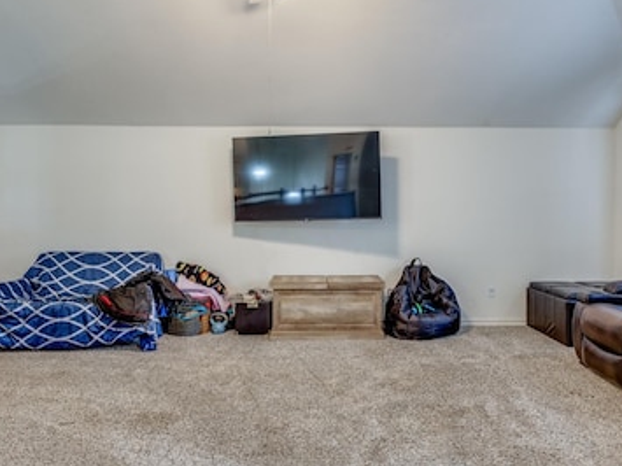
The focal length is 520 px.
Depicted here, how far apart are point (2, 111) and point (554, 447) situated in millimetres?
5595

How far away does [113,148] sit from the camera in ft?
18.1

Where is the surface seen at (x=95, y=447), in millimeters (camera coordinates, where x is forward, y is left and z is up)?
(2628, 1051, -1051)

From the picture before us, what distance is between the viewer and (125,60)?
4714 mm

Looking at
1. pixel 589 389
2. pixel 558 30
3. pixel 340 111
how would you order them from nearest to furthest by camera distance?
pixel 589 389
pixel 558 30
pixel 340 111

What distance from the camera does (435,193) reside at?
17.7 feet

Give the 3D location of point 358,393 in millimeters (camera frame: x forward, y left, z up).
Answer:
(3326, -308, -1020)

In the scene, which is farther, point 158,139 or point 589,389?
point 158,139

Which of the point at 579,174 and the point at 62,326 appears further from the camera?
the point at 579,174

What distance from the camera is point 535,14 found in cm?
420

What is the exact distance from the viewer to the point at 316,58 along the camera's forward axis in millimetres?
4674

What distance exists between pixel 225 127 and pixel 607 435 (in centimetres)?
430

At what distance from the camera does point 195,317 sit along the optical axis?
4.96m

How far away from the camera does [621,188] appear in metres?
5.26

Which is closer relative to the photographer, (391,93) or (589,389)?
(589,389)

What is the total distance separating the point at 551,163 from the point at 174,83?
3.90m

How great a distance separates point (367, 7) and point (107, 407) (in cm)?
345

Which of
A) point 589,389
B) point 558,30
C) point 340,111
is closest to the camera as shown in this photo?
point 589,389

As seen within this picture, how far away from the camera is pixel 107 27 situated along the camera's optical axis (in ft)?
14.5

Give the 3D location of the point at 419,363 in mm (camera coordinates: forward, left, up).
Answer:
(3958, -836, -995)

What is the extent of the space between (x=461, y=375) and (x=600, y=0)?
3188 millimetres

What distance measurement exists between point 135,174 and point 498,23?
3.80 m

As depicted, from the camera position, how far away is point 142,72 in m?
4.83
